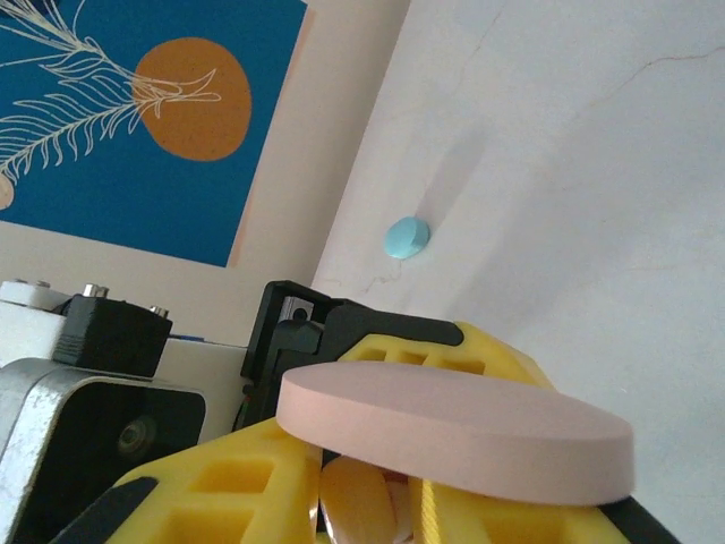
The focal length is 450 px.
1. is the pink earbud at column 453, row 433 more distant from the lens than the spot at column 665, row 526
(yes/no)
no
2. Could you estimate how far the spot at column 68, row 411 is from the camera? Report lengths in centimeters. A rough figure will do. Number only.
8
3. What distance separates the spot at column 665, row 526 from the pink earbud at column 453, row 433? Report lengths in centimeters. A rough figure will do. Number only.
32
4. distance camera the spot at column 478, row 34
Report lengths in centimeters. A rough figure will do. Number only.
52
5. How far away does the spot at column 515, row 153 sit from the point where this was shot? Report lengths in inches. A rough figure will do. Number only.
17
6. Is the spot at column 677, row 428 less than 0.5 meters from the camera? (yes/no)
yes
